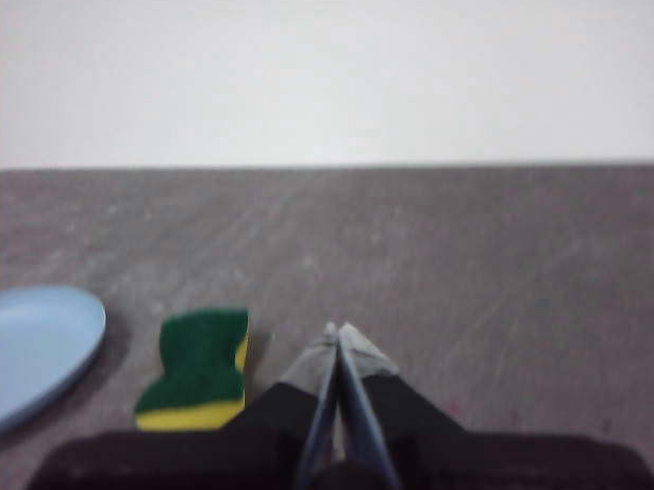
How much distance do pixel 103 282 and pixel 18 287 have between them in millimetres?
93

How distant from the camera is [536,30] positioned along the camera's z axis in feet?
2.179

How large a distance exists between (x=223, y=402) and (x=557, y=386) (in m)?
0.221

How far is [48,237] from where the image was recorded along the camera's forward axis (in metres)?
0.642

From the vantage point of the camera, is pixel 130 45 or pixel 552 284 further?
pixel 130 45

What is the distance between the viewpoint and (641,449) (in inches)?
10.70

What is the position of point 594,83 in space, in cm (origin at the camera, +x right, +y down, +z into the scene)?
(38.1, -23.0, 67.7)

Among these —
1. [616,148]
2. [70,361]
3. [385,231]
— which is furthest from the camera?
[616,148]

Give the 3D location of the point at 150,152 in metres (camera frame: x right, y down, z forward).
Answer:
(-0.321, -0.169, 0.886)

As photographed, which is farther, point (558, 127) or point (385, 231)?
point (558, 127)

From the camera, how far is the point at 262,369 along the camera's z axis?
366 mm

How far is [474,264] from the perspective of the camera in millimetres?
476

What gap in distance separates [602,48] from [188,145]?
0.666 metres

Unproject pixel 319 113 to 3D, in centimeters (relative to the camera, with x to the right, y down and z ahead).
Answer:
(-1.2, -21.6, 78.5)

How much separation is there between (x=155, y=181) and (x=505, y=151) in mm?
577

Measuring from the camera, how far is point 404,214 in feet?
1.978

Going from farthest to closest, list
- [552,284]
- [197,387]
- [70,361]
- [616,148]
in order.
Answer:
[616,148]
[552,284]
[70,361]
[197,387]

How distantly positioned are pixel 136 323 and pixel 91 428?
0.123 meters

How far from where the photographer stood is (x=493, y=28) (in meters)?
0.675

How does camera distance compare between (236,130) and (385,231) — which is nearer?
(385,231)

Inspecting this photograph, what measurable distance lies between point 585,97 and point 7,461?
775 mm

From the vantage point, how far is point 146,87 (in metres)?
0.832

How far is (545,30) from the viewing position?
0.662 metres
